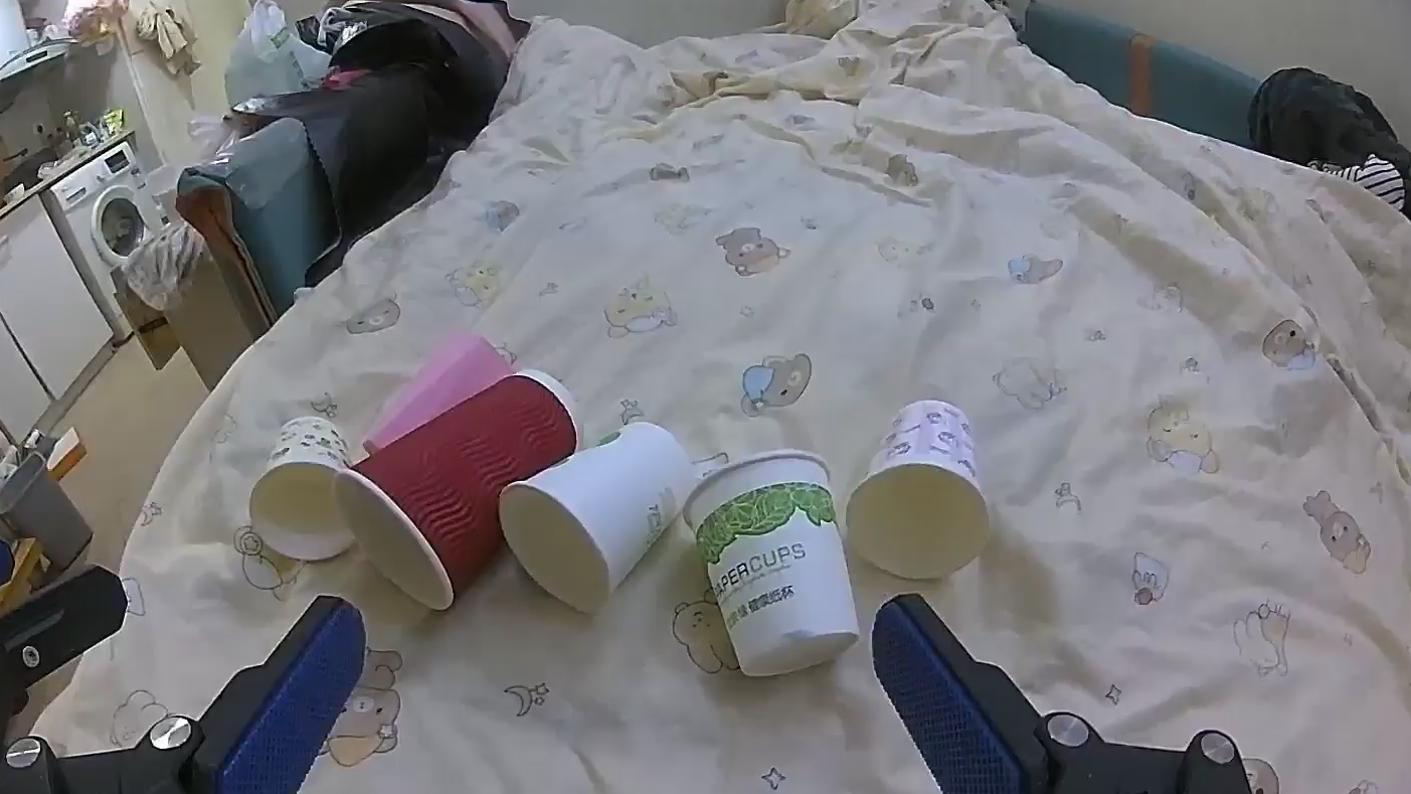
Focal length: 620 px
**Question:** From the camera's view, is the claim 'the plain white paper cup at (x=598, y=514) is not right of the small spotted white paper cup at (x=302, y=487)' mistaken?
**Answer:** Yes.

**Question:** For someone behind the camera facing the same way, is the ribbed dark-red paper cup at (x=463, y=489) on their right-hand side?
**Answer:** No.

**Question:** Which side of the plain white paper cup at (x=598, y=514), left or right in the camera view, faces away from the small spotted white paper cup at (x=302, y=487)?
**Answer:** Right.

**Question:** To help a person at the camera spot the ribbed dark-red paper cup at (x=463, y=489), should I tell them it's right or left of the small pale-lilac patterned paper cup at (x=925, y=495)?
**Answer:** Left.

